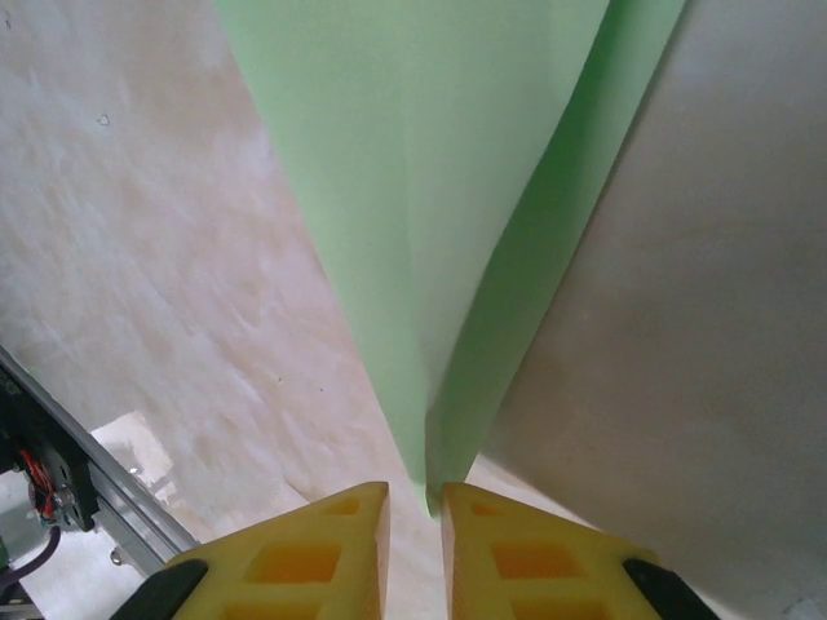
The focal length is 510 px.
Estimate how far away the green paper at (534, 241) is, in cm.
7.9
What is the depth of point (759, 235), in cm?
6.3
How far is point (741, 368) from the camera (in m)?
0.07
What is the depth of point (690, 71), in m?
0.06
